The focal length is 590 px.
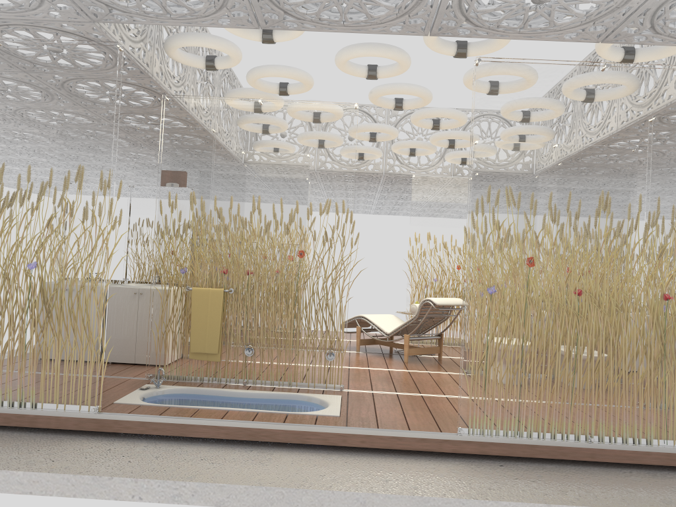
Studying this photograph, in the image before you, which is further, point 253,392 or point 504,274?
point 253,392

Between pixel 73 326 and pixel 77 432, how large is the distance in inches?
30.5

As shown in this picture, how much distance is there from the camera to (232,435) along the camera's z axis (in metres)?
4.04

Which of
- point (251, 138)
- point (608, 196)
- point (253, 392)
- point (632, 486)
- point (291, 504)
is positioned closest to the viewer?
point (291, 504)

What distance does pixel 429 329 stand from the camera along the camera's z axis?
7.59m

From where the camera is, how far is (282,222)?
5309 millimetres

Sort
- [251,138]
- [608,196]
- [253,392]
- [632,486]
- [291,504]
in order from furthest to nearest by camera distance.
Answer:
[251,138]
[253,392]
[608,196]
[632,486]
[291,504]

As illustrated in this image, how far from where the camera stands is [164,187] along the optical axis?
534 centimetres

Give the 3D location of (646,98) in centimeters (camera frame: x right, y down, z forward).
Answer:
(211, -106, 401)

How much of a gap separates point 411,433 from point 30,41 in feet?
12.5

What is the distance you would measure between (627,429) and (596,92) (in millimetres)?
2304

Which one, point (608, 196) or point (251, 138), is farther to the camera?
point (251, 138)

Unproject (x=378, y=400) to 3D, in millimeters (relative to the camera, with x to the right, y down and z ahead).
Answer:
(344, 1243, 4956)

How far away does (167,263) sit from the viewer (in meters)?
5.32

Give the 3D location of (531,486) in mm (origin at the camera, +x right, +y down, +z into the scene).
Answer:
(1171, 1415, 3551)

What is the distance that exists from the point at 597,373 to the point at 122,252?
5.00 meters

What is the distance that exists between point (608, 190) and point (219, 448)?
318 centimetres

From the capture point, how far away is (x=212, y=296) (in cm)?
522

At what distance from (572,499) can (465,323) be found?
4.01 feet

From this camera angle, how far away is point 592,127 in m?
4.01

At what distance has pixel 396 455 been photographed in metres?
4.03

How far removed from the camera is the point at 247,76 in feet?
19.9

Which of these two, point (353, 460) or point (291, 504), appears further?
point (353, 460)
